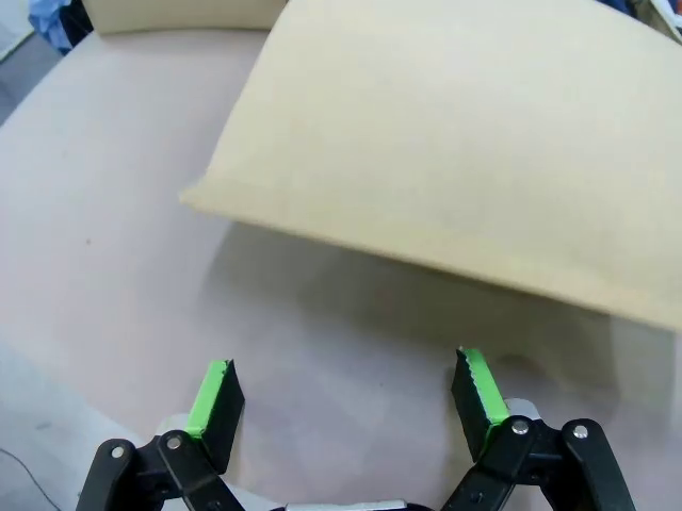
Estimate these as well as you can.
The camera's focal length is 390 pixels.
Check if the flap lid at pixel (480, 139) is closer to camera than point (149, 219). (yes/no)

Yes

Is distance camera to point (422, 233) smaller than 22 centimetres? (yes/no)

Yes

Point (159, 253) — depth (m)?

Looks like 0.188 metres.

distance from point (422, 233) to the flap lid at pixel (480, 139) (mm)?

About 46 millimetres apart.

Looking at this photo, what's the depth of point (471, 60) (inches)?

5.7 inches.

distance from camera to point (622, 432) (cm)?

About 13.8 centimetres.

